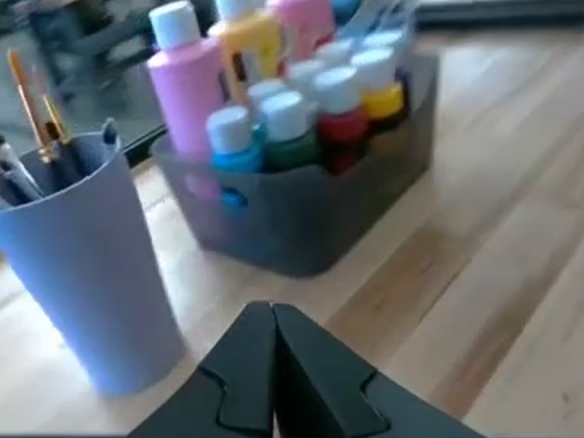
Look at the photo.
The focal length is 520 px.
Range to the tray @ (304,222)?
31.5 centimeters
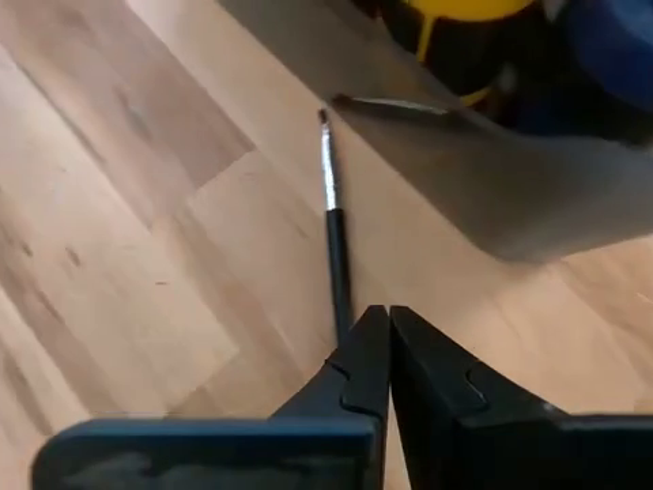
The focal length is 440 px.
Range to the thin brush @ (332,233)?
13.8 centimeters
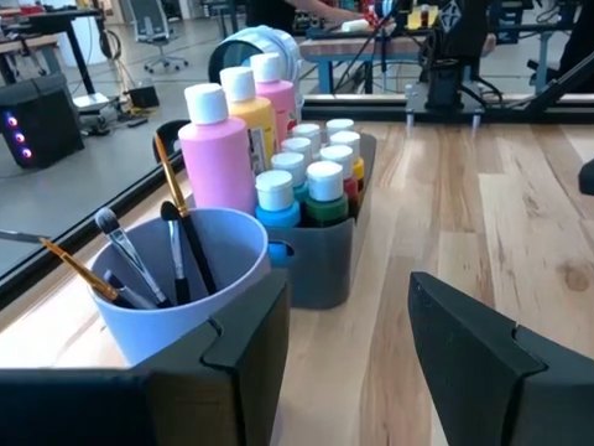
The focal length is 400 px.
Range to the dark grey tray @ (321,265)?
29.3 centimeters
